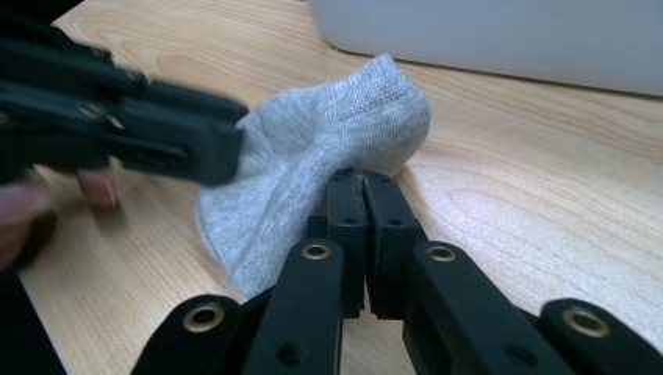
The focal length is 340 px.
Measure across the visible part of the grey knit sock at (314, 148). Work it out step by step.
Real span ≈ 7.6 cm
Edges: (209, 245), (399, 72)
Apparent span = √((399 − 209)² + (245 − 72)²) = 257 px
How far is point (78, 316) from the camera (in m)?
0.140
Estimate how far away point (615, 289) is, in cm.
9.8
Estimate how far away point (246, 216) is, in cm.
10.2
